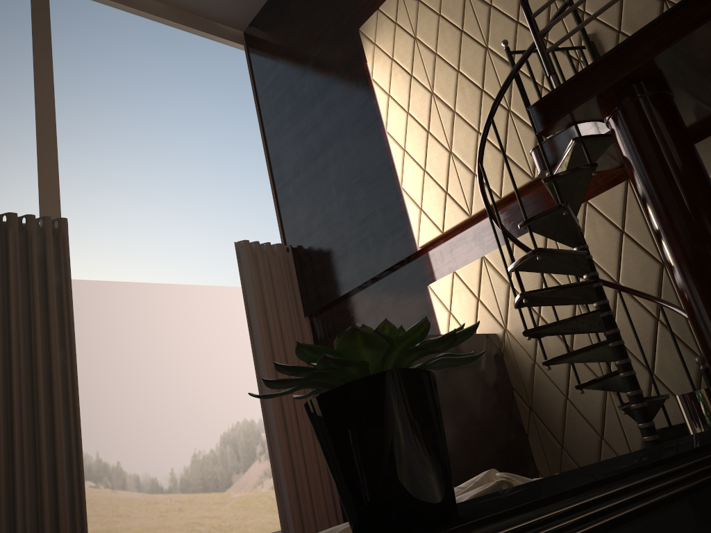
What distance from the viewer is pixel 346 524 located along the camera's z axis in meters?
1.36

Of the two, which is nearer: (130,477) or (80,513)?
(80,513)

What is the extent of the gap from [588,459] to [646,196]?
1.92 meters

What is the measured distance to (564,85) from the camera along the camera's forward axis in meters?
3.10

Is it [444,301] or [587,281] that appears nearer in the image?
[587,281]

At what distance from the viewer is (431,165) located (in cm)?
517

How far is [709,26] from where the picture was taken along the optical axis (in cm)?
263

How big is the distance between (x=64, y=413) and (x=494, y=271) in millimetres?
3418

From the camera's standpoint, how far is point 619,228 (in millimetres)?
3926

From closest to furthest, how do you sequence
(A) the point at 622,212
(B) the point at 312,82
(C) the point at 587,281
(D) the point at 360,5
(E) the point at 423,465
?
1. (E) the point at 423,465
2. (C) the point at 587,281
3. (A) the point at 622,212
4. (D) the point at 360,5
5. (B) the point at 312,82

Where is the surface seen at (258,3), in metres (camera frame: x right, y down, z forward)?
(-1.17, -3.17, 7.41)

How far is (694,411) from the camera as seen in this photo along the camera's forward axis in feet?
5.55

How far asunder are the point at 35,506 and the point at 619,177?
4.58 metres

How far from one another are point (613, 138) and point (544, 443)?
2.17 meters

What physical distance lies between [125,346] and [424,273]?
2.93m

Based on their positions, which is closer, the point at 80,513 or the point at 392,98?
the point at 80,513

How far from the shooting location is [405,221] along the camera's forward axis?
5409 millimetres

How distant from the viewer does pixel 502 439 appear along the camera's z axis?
414cm

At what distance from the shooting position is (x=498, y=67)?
15.4 feet

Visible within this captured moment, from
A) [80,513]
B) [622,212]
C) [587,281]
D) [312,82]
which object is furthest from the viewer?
[312,82]

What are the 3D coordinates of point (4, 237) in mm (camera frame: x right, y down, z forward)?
(-2779, -228, 4876)

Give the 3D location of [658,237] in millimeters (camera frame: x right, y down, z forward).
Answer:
(1398, -136, 2840)

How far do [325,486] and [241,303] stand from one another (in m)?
2.23
